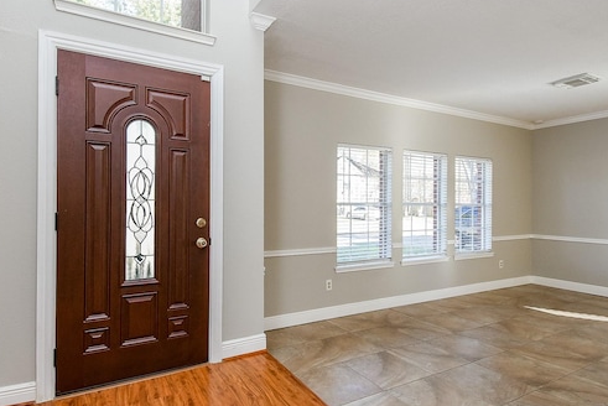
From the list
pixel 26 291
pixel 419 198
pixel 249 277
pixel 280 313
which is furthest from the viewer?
pixel 419 198

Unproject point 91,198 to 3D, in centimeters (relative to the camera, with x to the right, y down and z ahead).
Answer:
(-142, -3, 220)

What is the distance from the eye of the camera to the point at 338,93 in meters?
4.18

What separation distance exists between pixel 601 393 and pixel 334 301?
2.32 meters

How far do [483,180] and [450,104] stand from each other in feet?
4.82

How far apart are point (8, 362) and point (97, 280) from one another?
25.9 inches

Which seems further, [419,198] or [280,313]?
[419,198]

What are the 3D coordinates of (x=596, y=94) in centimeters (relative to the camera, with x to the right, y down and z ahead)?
(369, -137, 466)

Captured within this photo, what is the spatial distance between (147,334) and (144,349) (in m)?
0.10

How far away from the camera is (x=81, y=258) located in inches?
85.6

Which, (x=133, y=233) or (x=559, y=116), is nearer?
(x=133, y=233)

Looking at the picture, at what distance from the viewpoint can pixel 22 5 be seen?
6.70 feet

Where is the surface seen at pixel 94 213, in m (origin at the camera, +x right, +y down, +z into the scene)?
(-1.40, 0.07, 2.22)

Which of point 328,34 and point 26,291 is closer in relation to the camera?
point 26,291

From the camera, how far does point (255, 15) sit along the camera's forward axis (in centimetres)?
276

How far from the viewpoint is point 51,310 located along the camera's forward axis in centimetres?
207

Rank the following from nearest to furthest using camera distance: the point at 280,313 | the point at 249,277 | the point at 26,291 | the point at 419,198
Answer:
the point at 26,291 → the point at 249,277 → the point at 280,313 → the point at 419,198

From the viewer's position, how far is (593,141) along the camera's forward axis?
559 cm

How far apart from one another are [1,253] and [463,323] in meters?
4.26

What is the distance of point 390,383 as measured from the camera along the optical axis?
101 inches

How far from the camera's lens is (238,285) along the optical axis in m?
2.77

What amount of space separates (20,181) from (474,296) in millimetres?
5514

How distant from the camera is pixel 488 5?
2603 mm
